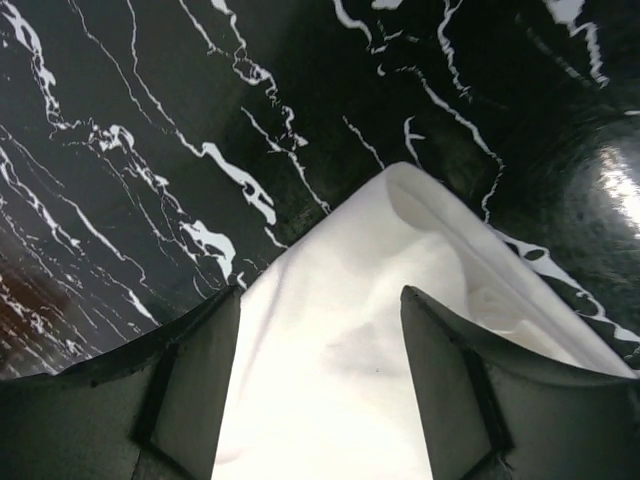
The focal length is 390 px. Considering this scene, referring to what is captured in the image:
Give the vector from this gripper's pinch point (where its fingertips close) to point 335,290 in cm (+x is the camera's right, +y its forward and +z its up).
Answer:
(0.8, 4.7, -0.4)

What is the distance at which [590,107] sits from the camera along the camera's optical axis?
117 mm

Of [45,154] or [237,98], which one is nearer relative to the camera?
[237,98]

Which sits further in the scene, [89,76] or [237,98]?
[89,76]

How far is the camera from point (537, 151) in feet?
0.425

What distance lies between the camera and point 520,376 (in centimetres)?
6.5

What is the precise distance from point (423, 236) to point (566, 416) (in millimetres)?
115

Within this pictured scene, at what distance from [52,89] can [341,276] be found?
0.195m

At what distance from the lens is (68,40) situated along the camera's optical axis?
0.640ft

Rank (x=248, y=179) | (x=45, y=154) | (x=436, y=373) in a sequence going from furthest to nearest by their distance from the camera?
(x=45, y=154) → (x=248, y=179) → (x=436, y=373)

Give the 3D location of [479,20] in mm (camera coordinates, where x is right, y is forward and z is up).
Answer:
(47, 118, 68)

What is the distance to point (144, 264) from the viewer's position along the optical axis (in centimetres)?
27.5

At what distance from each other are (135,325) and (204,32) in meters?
0.258

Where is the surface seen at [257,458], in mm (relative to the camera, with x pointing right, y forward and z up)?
(-59, 342, -189)

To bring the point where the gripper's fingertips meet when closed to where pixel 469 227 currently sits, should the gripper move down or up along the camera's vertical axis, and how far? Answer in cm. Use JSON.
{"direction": "up", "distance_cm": 2.6}

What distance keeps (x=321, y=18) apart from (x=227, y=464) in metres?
0.381

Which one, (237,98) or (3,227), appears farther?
(3,227)

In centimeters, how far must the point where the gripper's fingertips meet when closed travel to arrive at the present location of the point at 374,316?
5.4

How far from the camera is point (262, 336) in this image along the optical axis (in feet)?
0.793

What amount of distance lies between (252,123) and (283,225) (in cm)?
5.1

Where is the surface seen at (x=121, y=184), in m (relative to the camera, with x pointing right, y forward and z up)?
(-0.124, 0.238, 0.037)

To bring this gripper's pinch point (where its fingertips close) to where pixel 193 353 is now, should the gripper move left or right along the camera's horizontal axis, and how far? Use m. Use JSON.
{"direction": "left", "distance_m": 0.030}

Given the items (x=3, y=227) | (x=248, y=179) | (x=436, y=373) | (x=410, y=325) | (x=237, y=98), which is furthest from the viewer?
(x=3, y=227)

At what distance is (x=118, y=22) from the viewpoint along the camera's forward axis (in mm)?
176

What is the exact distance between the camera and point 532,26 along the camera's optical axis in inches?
4.46

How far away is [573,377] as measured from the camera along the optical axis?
65mm

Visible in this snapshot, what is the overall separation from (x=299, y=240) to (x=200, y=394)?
0.106 metres
